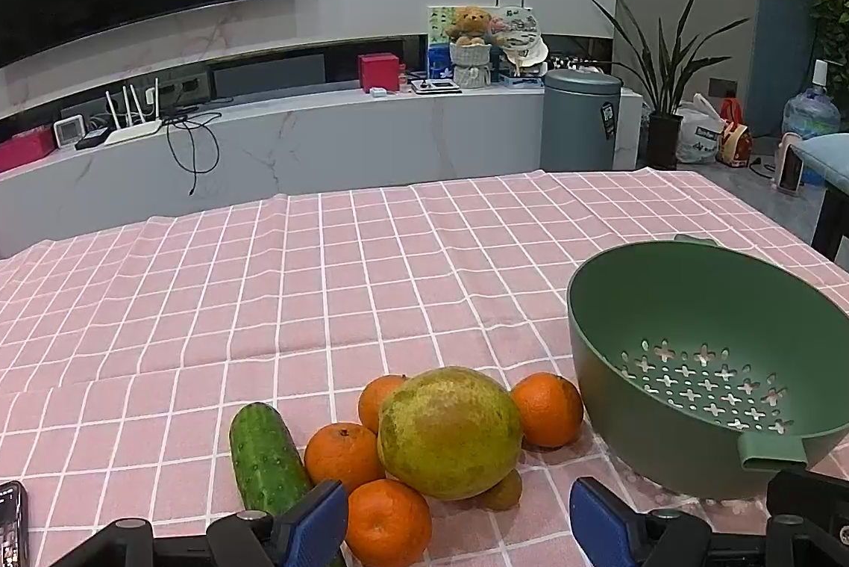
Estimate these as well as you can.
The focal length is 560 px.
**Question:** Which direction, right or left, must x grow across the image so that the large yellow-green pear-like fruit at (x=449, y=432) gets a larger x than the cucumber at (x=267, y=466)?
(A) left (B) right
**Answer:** B

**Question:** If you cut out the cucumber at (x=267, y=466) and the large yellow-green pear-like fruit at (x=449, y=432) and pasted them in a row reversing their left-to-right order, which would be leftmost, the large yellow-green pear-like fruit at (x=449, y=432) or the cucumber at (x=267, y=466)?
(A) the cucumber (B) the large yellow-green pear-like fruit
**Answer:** B

